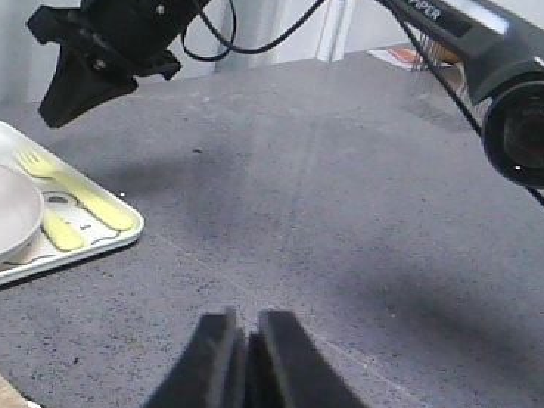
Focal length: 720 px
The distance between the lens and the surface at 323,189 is 30.5 inches.
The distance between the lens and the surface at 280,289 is 22.8 inches.
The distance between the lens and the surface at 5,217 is 23.0 inches.
